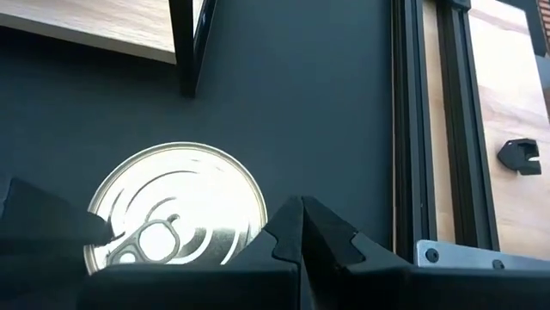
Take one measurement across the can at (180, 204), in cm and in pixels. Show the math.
Real span ≈ 10.3 cm
Endpoints: (89, 211), (263, 198)
Apparent span = √((263 − 89)² + (211 − 198)²) = 174 px
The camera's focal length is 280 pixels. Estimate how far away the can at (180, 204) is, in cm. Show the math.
Distance from the camera = focal length × real span / apparent span = 280 × 10.3 / 174 = 16.6 cm
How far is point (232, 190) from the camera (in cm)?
17.9
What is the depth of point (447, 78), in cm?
25.3
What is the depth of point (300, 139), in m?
0.210
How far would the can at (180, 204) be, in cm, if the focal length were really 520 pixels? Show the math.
Distance from the camera = focal length × real span / apparent span = 520 × 10.3 / 174 = 30.8 cm
